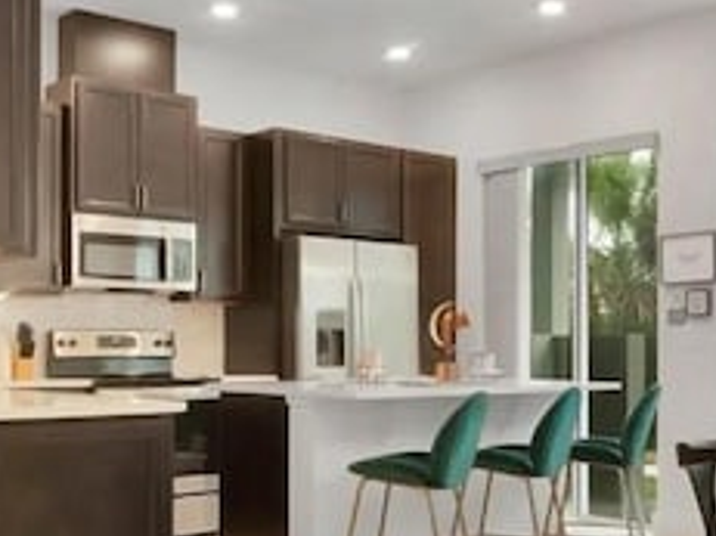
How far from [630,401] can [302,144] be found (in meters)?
2.57

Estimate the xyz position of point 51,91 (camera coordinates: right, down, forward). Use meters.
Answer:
(-1.62, -0.94, 6.40)

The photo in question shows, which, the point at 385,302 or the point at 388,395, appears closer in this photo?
the point at 388,395

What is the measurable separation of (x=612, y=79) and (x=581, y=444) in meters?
2.61

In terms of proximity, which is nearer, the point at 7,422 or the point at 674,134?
the point at 7,422

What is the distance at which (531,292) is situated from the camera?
7.44 m

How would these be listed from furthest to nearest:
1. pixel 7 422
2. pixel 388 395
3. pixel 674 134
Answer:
pixel 674 134 → pixel 388 395 → pixel 7 422

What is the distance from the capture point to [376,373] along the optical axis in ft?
17.1

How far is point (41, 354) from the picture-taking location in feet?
21.7

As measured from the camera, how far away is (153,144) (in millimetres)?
6485

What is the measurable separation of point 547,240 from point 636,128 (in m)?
1.07

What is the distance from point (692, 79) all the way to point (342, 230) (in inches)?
91.8

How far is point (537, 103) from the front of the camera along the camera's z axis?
23.9ft

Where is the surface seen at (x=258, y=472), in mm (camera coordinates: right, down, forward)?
(-419, 899, 4982)

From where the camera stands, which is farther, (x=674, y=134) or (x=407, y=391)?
(x=674, y=134)

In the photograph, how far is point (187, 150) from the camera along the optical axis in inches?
260

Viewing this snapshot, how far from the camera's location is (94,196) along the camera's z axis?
6234mm

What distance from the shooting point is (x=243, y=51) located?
7.48 metres

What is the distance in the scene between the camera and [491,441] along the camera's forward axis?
209 inches

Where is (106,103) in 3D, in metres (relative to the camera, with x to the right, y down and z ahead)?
(-1.31, -0.87, 6.34)

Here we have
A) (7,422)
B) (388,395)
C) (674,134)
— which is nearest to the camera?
(7,422)

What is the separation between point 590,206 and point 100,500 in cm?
439

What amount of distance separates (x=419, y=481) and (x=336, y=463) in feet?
1.81
